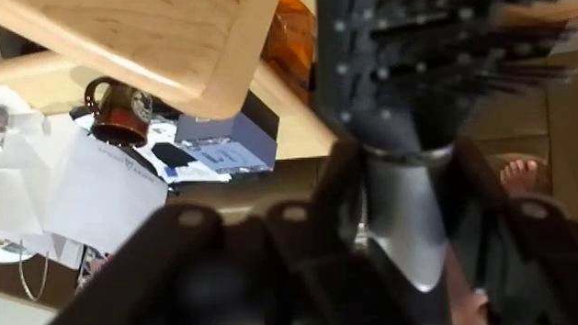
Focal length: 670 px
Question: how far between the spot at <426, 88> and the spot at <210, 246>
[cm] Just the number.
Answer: 5

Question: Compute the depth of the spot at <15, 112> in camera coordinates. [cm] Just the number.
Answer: 158

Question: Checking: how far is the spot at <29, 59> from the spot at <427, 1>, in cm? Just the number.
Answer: 136

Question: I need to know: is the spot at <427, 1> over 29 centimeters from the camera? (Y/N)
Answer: N.

